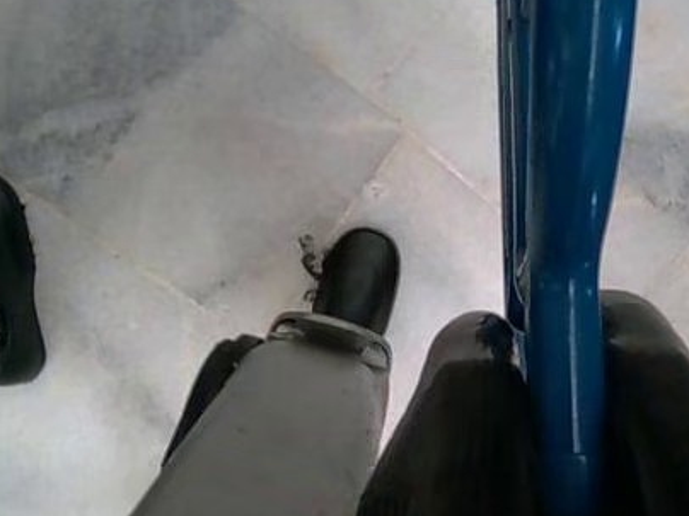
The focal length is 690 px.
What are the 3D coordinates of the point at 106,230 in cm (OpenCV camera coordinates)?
(-21.3, -2.4, 65.4)

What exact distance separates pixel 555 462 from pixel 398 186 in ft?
1.900

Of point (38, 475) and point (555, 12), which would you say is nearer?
point (555, 12)

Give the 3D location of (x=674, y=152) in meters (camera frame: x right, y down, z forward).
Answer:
(0.306, -0.099, 0.617)

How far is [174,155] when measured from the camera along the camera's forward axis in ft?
2.109

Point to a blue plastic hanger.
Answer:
(568,149)

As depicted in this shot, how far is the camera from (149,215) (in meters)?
0.651

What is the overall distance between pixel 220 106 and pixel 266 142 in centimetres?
5.0

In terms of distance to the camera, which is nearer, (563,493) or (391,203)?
(563,493)

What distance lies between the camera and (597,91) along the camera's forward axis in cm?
6.2

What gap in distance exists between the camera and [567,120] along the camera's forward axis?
2.46 inches

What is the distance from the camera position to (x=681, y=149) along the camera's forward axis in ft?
2.024

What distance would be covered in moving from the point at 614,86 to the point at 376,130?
22.65 inches

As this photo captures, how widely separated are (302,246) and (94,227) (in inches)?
7.36

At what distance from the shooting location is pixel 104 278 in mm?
661

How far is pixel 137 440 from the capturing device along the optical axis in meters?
0.688

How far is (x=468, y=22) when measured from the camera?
2.014ft
